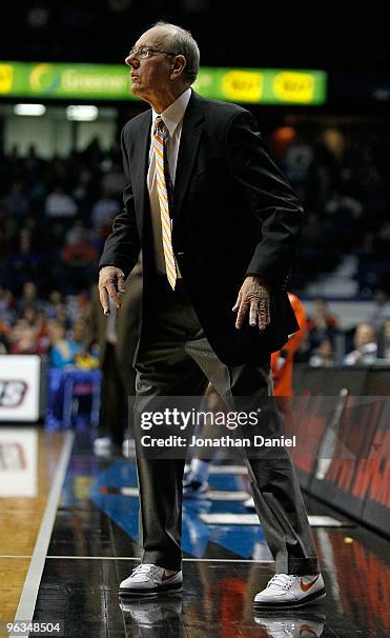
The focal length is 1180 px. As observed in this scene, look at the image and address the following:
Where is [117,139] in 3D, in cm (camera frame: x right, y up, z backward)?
(-211, 485, -3204)

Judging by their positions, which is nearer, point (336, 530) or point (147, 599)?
point (147, 599)

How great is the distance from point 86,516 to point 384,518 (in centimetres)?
181

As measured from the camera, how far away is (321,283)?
23.9 metres

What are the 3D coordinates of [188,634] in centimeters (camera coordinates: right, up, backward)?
(-2, -110, -412)

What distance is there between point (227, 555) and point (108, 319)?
688 centimetres

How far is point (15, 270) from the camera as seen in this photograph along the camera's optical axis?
23.1 metres

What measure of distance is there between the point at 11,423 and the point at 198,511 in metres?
9.69

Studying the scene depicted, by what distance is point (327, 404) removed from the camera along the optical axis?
9367 mm

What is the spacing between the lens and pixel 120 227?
4977mm

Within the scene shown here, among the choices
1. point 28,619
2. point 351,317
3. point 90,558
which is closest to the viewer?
point 28,619

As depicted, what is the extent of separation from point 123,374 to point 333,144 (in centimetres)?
2461

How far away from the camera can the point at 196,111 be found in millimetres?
4692

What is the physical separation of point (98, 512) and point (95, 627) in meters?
3.37

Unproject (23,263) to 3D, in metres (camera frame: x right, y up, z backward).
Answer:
(-3.36, 1.08, -23.20)

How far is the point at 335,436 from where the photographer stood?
29.0ft

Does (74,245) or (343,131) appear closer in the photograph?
(74,245)

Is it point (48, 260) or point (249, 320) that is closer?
point (249, 320)

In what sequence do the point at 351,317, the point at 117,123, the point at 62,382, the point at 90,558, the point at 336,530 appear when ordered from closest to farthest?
the point at 90,558
the point at 336,530
the point at 62,382
the point at 351,317
the point at 117,123

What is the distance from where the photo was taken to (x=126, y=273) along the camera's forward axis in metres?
4.86

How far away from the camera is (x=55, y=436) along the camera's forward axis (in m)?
14.9

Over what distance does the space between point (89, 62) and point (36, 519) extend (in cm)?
1915

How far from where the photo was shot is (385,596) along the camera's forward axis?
499 cm
